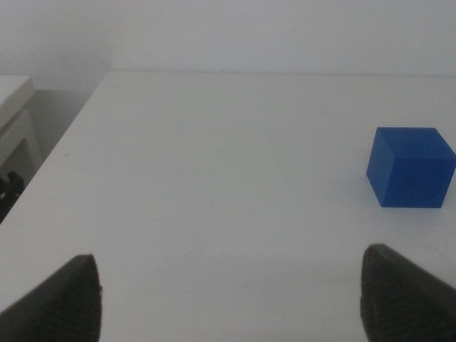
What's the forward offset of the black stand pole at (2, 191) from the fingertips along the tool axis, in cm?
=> 32.5
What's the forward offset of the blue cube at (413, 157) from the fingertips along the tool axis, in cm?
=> 21.1
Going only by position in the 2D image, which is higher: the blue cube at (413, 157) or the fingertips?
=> the blue cube at (413, 157)
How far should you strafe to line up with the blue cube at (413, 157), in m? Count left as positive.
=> -0.145
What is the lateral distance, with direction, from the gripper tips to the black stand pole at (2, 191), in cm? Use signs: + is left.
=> +23.6
